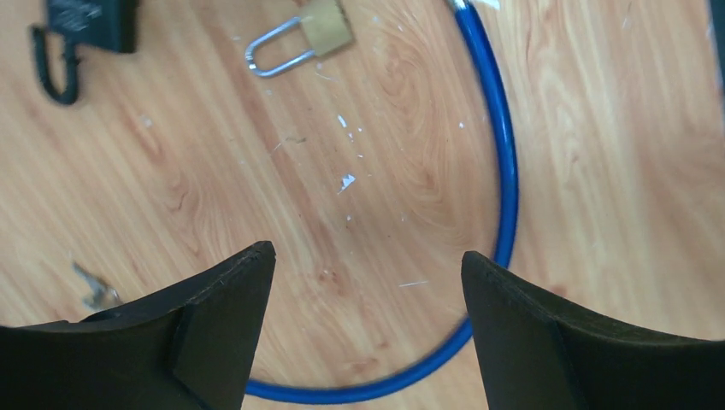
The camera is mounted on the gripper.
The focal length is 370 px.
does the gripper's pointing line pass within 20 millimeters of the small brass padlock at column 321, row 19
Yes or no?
No.
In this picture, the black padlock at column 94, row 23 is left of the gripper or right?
I'd say left.
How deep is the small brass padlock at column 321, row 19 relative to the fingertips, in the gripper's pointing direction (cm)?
15.4 centimeters ahead.
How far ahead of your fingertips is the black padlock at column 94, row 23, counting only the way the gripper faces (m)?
Still 0.155 meters.
